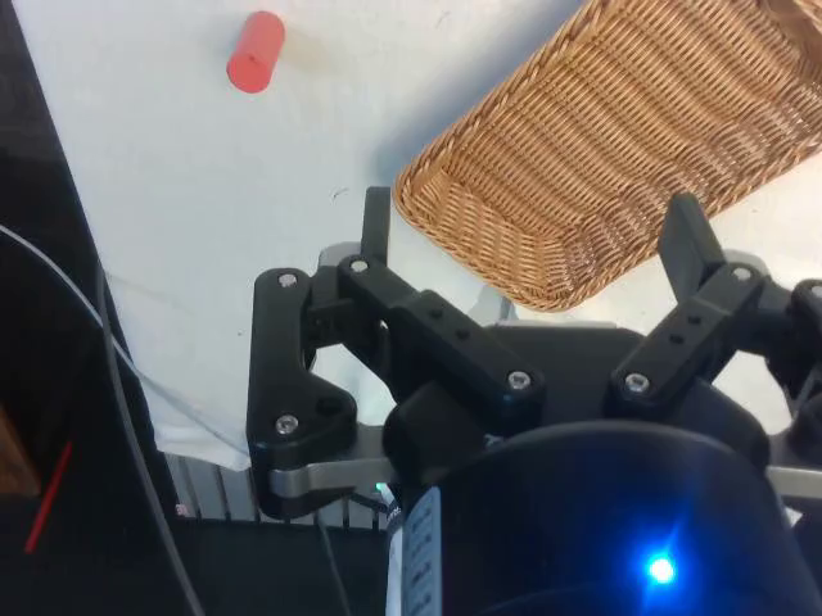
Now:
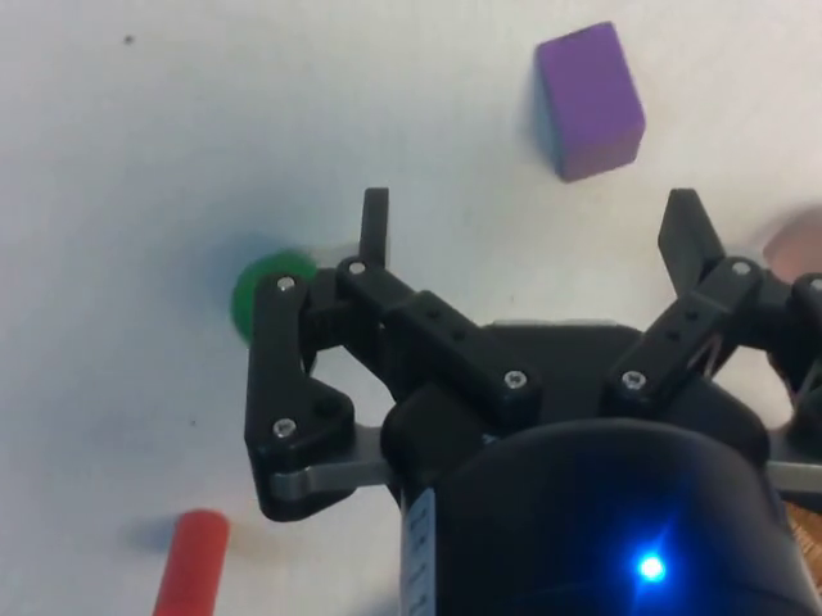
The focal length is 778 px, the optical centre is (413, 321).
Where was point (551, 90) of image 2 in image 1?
out of view
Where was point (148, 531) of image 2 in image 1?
[217, 35]
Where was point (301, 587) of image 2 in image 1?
[336, 104]
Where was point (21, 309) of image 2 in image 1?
out of view
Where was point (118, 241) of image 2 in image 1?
out of view
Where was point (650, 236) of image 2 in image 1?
out of view
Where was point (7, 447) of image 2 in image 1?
out of view
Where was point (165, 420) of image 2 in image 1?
out of view
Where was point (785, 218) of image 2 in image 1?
out of view
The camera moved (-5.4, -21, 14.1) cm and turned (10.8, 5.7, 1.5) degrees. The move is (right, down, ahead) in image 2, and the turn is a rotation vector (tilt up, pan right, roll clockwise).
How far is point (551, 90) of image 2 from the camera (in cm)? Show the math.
Same point in image 1: out of view, so can't triangulate
Depth by eye ≈ 28.0 cm
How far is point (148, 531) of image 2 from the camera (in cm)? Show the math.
Same point in image 1: (217, 35)
Lens distortion: small
Without the rotation = (217, 35) rotated by (-10.8, -5.7, -1.5) degrees = (139, 193)
Parallax in y = 193 - 531 = -338 px
Pixels from centre = 193 - 321 = -128 px
Depth = (focal length × move down - pixels from centre × move ahead) / parallax = (778 × (-21) - (-128) × 14.1) / (-338) = (-16338 - (-1804.8)) / (-338) = -14533.2 / (-338) = 43.0 cm
